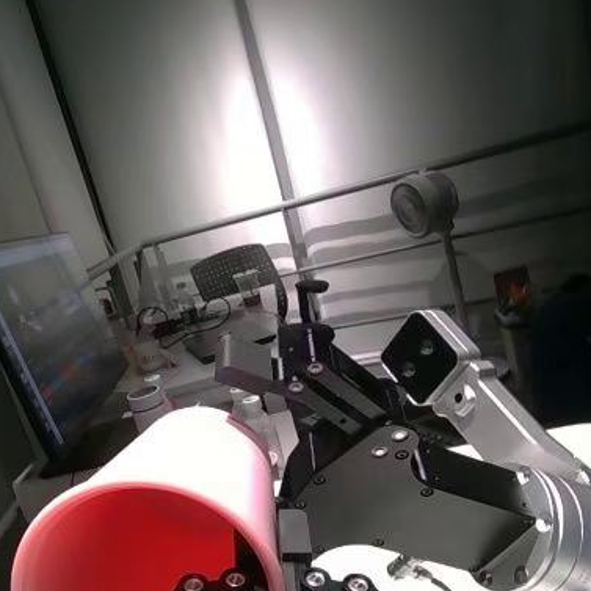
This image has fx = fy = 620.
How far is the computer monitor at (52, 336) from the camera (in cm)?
113.1
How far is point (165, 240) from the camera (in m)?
3.26
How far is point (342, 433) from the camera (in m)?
0.23
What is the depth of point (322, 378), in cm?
21.1
